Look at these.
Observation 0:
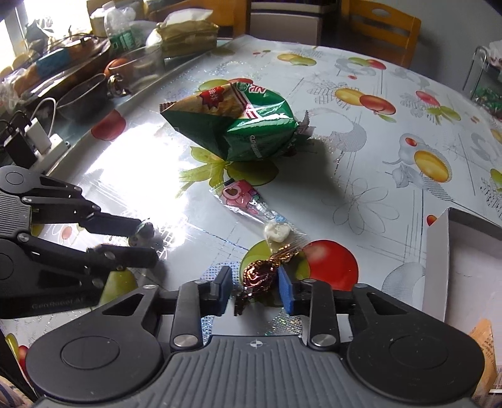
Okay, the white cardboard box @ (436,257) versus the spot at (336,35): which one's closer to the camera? the white cardboard box @ (436,257)
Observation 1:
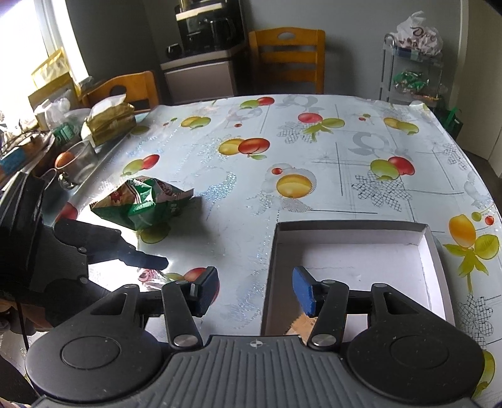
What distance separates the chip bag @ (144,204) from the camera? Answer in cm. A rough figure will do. around 28cm
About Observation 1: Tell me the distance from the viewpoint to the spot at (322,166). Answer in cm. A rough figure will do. around 38cm
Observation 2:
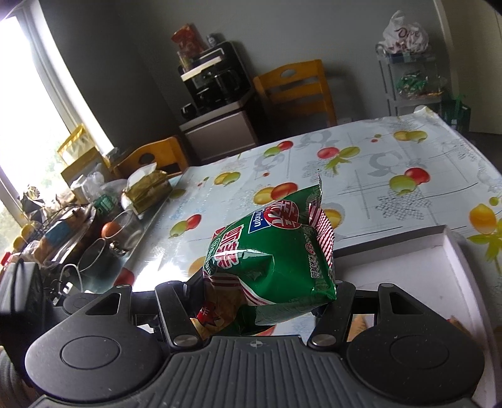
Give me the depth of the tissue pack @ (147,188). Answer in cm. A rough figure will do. around 68cm
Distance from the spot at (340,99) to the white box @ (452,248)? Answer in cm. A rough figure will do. around 136cm
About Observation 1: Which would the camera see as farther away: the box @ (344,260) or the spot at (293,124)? the spot at (293,124)
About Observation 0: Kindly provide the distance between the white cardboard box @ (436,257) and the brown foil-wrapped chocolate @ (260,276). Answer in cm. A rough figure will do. around 14cm
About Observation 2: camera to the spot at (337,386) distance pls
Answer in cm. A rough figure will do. around 4cm
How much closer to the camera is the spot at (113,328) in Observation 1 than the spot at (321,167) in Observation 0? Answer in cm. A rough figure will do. 18cm
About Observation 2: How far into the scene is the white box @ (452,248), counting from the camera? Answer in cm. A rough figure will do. around 22cm
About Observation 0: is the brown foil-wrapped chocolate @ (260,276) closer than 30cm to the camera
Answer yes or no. yes
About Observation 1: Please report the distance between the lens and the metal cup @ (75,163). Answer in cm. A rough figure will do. around 41cm
